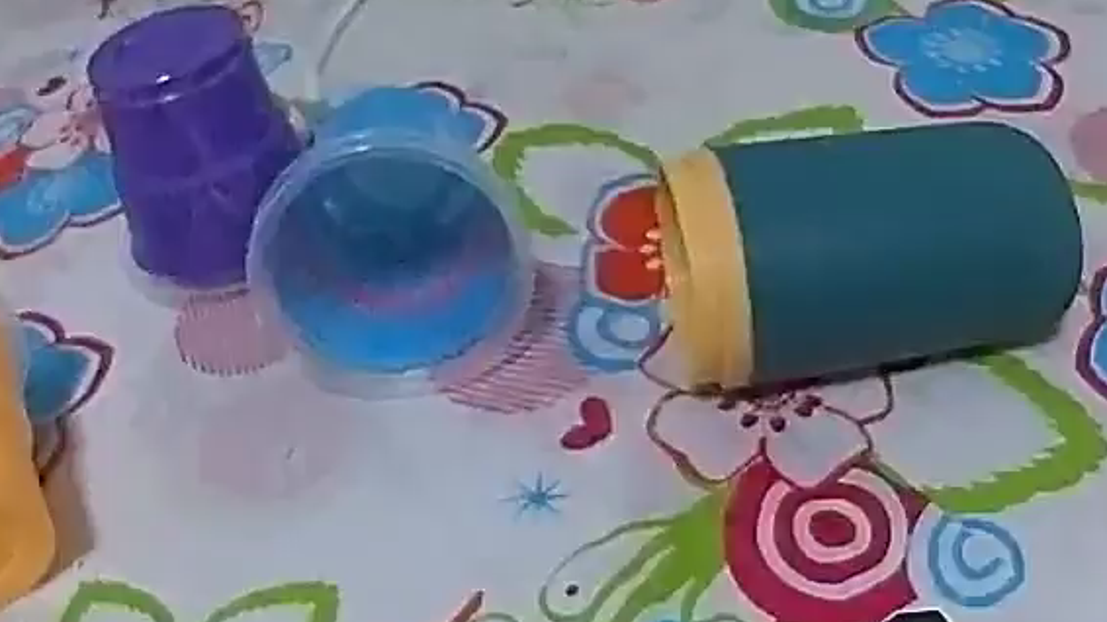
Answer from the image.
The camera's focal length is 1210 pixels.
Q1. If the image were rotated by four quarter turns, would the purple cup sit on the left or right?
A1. left

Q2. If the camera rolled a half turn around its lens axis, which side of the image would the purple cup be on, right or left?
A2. right

